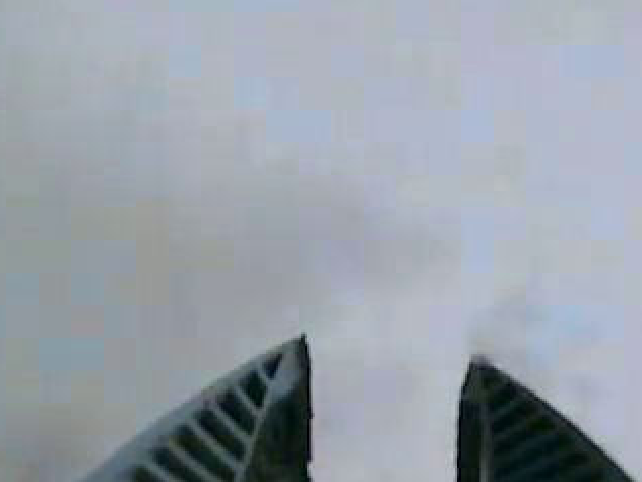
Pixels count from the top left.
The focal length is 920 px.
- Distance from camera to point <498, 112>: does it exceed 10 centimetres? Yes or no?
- Yes.
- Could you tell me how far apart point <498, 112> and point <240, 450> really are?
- 8.2 centimetres.
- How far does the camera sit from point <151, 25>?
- 15.6 centimetres.
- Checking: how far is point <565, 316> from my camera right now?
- 15.8 centimetres.
